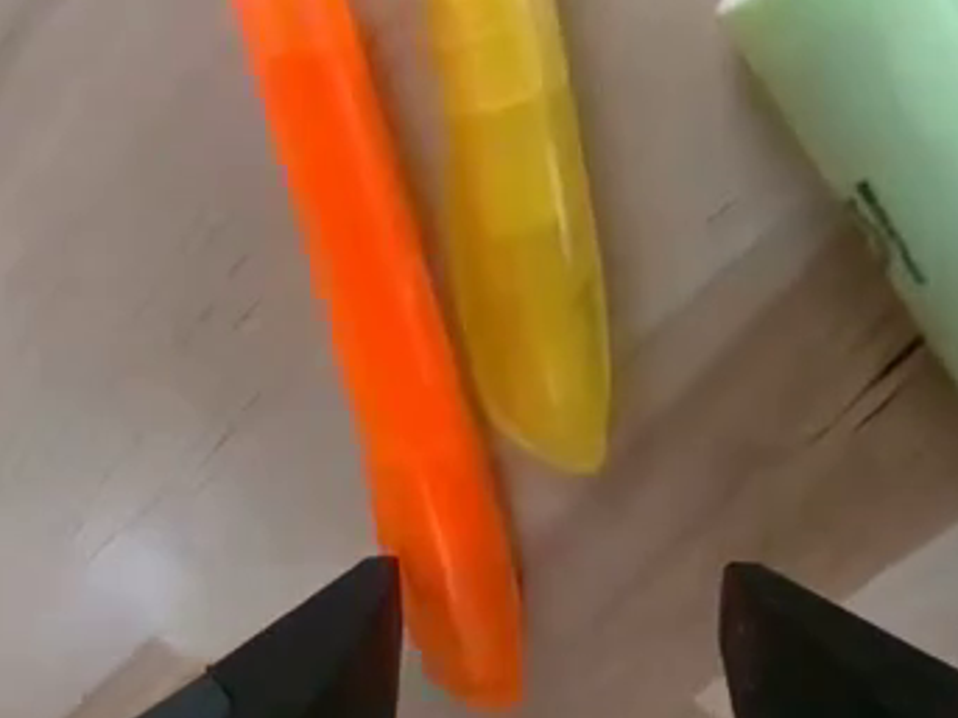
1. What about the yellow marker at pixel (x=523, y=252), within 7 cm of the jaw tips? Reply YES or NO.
YES
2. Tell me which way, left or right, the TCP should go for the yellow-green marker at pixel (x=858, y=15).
right
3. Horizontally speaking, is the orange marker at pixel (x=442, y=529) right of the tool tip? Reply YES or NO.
NO
